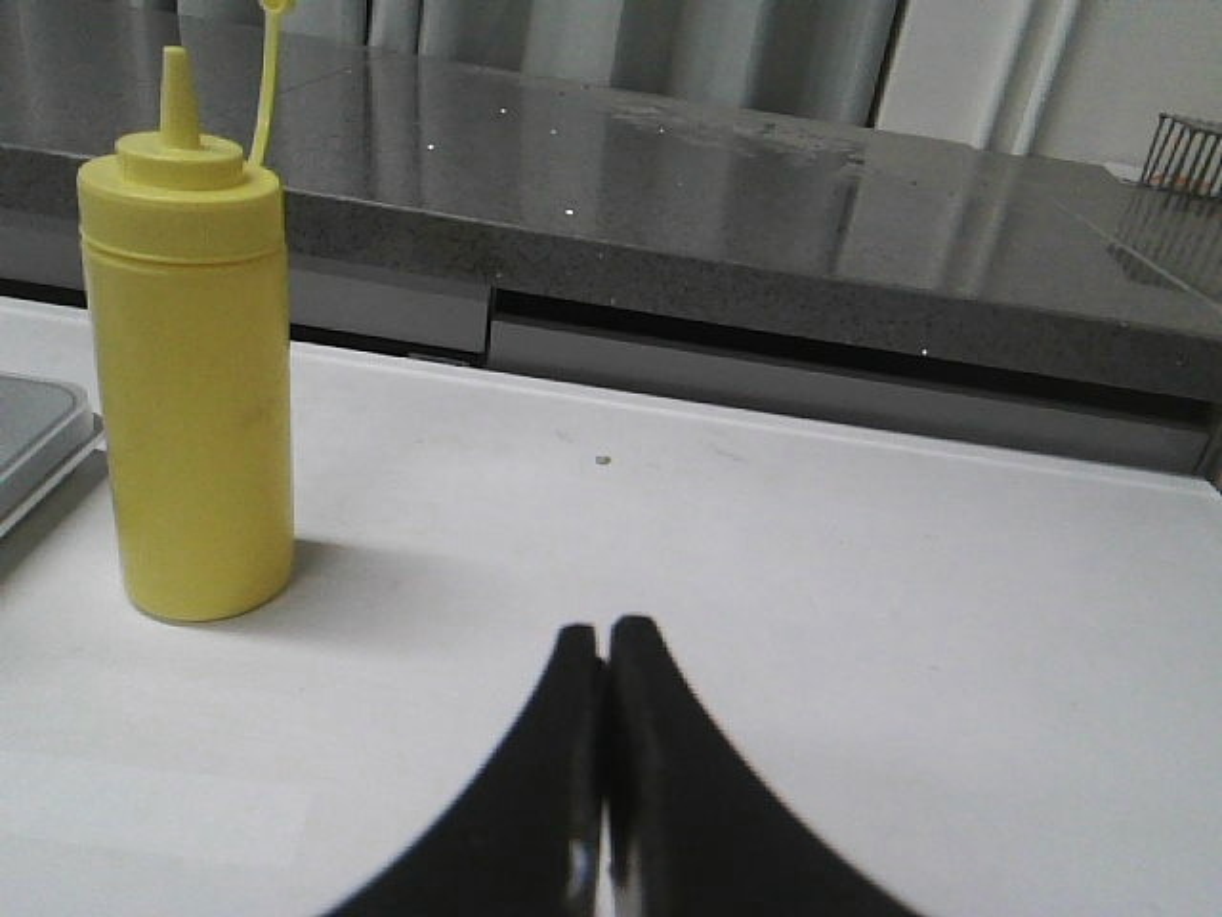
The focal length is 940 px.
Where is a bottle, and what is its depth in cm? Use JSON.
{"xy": [184, 256], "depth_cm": 29.0}
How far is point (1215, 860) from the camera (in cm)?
32.5
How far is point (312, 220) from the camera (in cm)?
54.8
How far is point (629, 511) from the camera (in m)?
0.471
